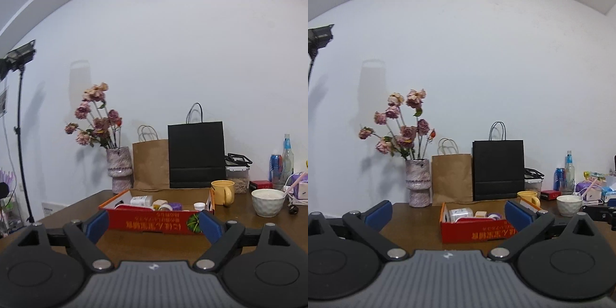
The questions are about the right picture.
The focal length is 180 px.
Prompt: how far away is the surface at 488,17 from the camera in this shot
Measure in cm.
Response: 97.8 centimeters from the camera.

Prompt: From this vantage point, how far off is the shallow red cardboard box at 474,233? Measure in cm.
Response: Its depth is about 46.7 centimeters.

Prompt: Estimate the camera's range to the surface at 383,211. Measure in cm.
Response: It's 11.7 centimeters away.

Prompt: How far away does the surface at 565,85 sit from the point where this was shot? Measure in cm.
Response: The depth is 96.9 centimeters.

Prompt: how far away is the shallow red cardboard box at 474,233 from the surface at 565,85
Measure in cm.
Response: Around 107.2 centimeters.

Prompt: If I drew a straight line from the surface at 571,43 to the surface at 383,211, how long would it be? Measure in cm.
Response: My estimate is 155.8 centimeters.

Prompt: I want to know how far the surface at 453,128 is from the camera. Measure in cm.
Response: Around 96.3 centimeters.

Prompt: I want to know how far the surface at 358,90 is from the surface at 326,93. Measure in cm.
Response: Somewhere around 31.6 centimeters.

